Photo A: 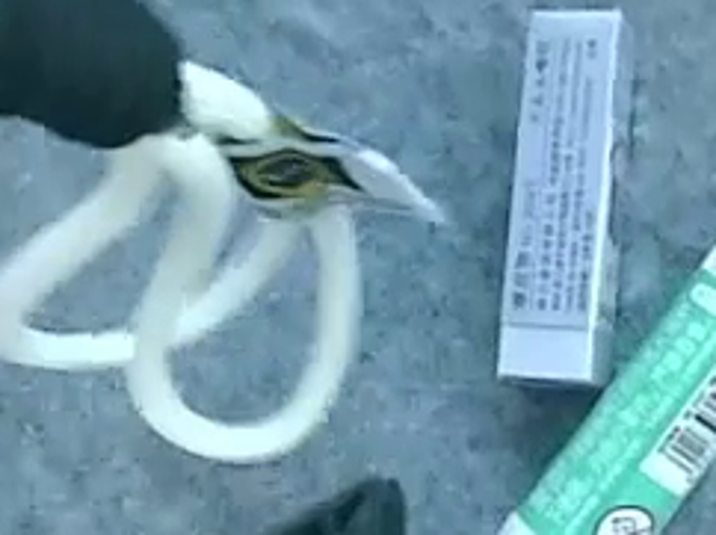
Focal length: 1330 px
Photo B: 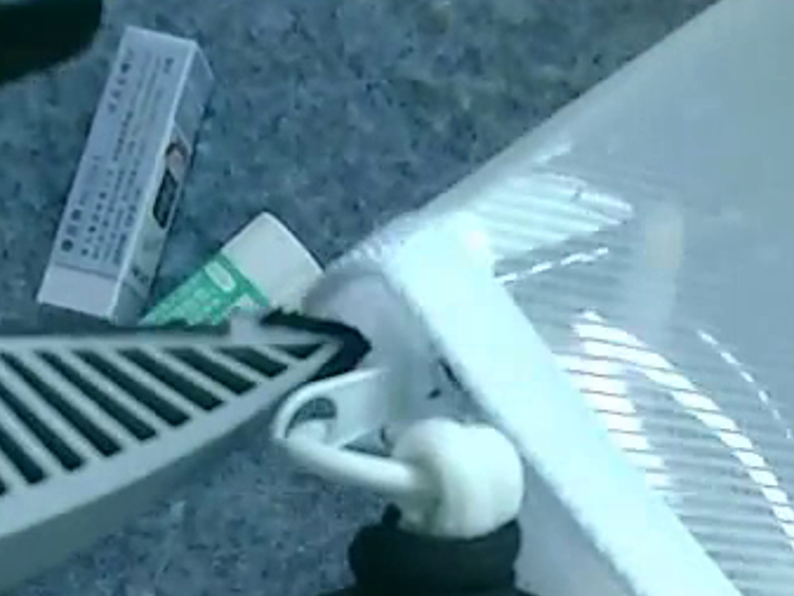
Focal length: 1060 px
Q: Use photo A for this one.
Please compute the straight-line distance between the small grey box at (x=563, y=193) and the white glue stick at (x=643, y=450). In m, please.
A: 0.043
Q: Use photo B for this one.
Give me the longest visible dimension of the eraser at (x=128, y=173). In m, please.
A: 0.061
